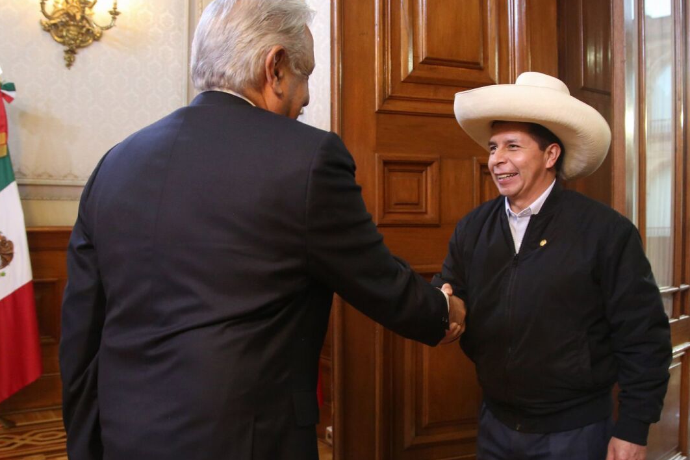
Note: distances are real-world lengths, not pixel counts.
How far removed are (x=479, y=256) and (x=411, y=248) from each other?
16.1 inches

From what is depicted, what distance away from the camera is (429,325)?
1.23 metres

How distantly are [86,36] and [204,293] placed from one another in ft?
12.2

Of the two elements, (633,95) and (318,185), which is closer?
(318,185)

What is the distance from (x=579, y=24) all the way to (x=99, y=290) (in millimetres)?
2194

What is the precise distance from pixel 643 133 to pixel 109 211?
2030 millimetres

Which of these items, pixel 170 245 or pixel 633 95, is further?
pixel 633 95

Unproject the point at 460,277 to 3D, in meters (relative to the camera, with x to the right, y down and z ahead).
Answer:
(0.29, 0.12, 1.64)

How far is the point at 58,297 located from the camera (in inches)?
158

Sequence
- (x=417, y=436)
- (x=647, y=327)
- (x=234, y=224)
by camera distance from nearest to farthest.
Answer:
(x=234, y=224)
(x=647, y=327)
(x=417, y=436)

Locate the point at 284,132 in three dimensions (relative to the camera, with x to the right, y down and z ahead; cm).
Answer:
(-9, -15, 101)

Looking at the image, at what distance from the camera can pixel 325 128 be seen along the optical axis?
3.51m

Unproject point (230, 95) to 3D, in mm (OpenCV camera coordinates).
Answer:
(-183, -216, 1061)

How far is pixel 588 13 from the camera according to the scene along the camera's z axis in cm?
263

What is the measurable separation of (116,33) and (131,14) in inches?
6.4

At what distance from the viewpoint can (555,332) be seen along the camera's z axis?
1.40 metres

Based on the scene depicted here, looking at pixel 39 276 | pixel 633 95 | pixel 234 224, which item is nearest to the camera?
pixel 234 224

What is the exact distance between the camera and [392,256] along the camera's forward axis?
46.1 inches

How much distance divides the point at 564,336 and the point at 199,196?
854 mm

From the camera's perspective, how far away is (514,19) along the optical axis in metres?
2.08

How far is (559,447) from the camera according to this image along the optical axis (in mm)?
1373

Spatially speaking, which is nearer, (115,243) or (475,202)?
(115,243)

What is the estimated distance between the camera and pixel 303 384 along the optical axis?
1038 millimetres
